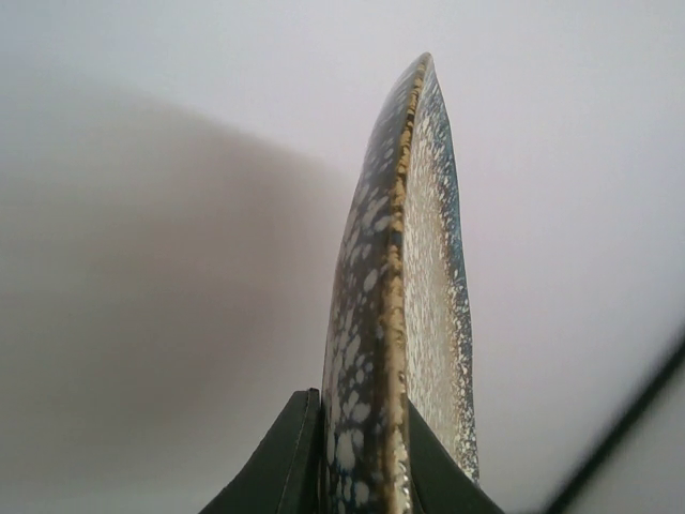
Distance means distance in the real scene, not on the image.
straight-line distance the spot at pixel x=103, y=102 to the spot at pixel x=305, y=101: 15 cm.
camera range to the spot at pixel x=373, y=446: 6 cm.
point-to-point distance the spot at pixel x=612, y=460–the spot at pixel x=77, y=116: 101 cm.
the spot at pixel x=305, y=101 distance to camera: 35 cm.
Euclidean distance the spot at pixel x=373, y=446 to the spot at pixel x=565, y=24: 48 cm.
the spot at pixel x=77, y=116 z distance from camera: 29 cm.
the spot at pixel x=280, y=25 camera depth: 31 cm.
